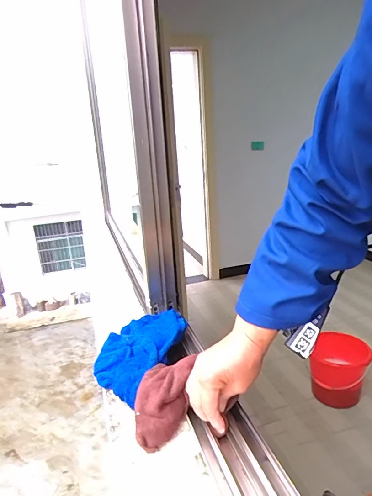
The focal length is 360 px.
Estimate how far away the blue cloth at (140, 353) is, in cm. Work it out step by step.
Edges: (173, 309), (115, 395)
True span ≈ 17.5 cm
Apparent span = √((173 - 115)² + (395 - 309)²) = 104 px
Depth = focal length · true span / apparent span = 360 · 17.5 / 104 = 60.6 cm
